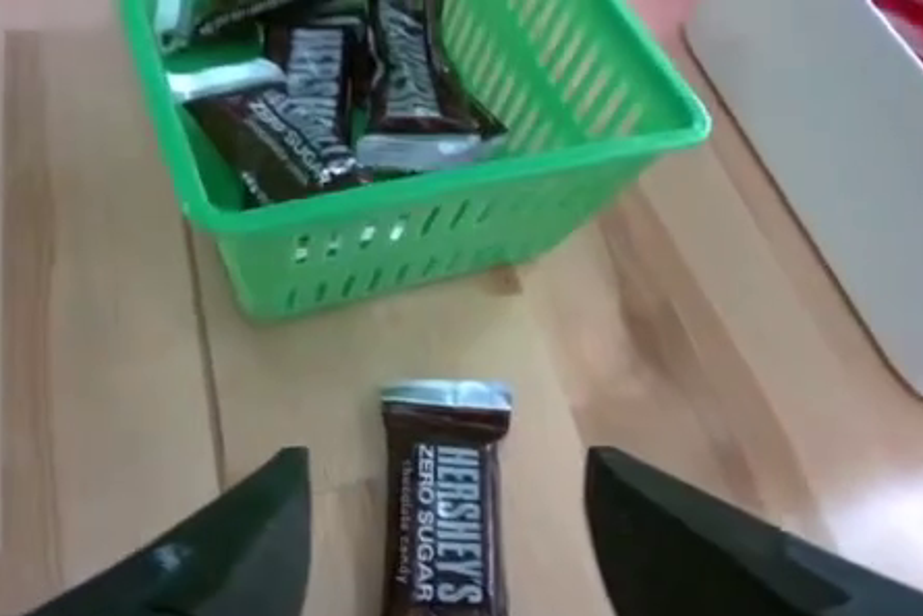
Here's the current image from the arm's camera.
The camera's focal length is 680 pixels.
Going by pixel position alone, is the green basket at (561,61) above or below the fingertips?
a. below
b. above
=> b
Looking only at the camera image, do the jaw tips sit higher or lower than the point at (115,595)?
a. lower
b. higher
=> b
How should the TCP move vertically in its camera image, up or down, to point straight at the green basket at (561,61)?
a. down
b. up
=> b
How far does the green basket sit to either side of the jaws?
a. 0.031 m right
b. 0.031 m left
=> a
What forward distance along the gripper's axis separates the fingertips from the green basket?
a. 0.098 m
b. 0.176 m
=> a
